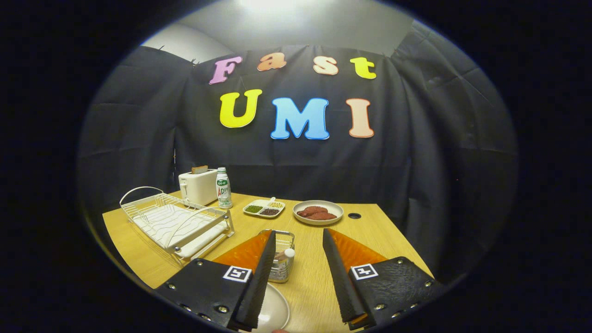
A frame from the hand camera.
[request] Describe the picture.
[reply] A two-fingered gripper reaches over a wooden table holding a wire rack, a toaster, a bottle and dishes, with colourful letters on a black curtain behind.
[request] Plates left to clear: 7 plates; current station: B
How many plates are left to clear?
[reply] 7 plates
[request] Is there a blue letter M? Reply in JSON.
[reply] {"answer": "yes"}
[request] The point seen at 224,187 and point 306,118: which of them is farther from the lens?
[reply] Point 306,118
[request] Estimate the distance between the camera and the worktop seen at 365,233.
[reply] About 0.430 m
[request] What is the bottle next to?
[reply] The bottle is next to the white toaster.
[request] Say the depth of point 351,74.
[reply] About 0.798 m
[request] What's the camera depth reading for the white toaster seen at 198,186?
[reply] About 0.524 m
